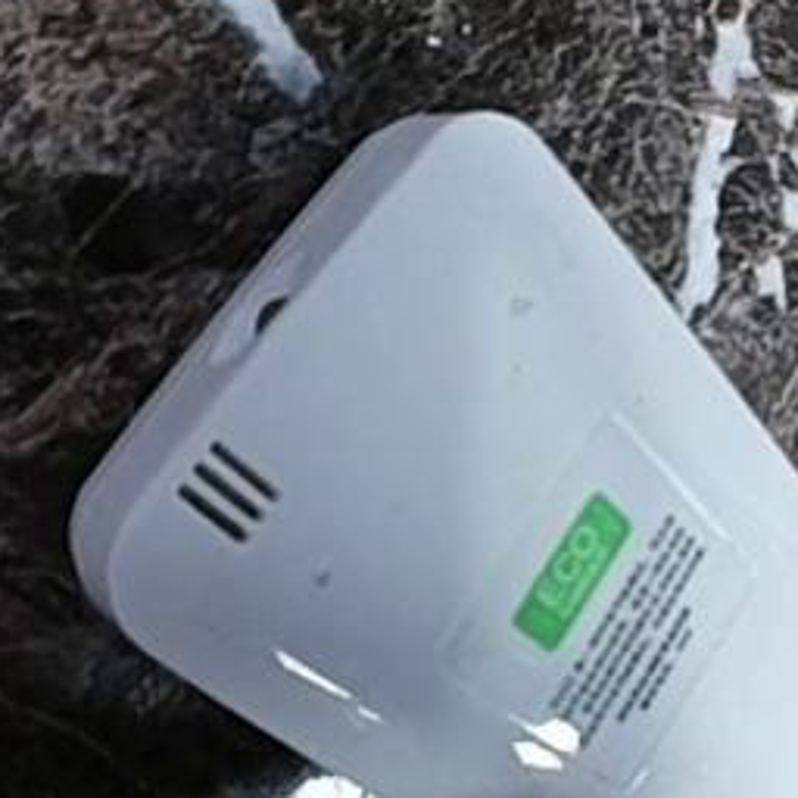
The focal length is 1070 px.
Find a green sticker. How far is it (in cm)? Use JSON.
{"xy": [578, 572], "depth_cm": 9.9}
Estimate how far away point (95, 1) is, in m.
0.082
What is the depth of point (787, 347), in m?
0.141
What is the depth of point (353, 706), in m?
0.086
